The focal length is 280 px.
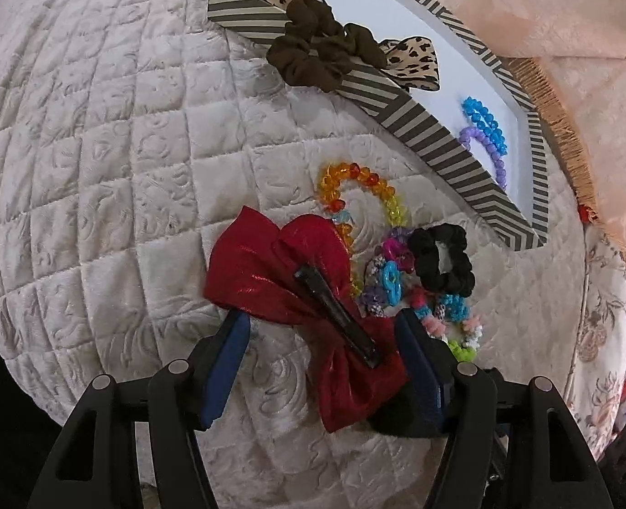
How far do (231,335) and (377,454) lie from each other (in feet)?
0.388

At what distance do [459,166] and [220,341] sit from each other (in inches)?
7.08

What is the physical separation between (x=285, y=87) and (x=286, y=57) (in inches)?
1.25

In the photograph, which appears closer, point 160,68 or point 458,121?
point 160,68

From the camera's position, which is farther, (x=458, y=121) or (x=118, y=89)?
(x=458, y=121)

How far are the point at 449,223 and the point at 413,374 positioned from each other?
0.442ft

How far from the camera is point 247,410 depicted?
4.59 inches

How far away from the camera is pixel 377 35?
0.194 m

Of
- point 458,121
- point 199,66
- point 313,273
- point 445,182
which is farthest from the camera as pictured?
point 458,121

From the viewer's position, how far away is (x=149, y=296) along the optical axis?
0.356ft

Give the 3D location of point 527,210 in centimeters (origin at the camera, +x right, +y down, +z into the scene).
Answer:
(21.4, -4.3, 21.9)

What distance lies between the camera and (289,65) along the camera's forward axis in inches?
4.88

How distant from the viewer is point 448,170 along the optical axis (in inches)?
7.07

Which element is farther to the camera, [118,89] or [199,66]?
[199,66]

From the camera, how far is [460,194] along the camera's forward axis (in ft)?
0.643

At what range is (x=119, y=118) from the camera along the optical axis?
11.2 centimetres

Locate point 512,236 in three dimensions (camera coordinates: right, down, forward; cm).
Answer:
(17.3, -1.4, 19.9)

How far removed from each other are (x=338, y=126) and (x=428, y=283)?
10.8 cm

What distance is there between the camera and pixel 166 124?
0.122 metres

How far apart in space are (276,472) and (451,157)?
220 mm

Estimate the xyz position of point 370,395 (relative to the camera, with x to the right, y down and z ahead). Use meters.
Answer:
(0.026, 0.066, 0.117)

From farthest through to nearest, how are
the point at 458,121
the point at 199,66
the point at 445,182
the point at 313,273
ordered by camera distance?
the point at 458,121 > the point at 445,182 > the point at 199,66 > the point at 313,273

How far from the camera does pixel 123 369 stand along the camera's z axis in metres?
0.099
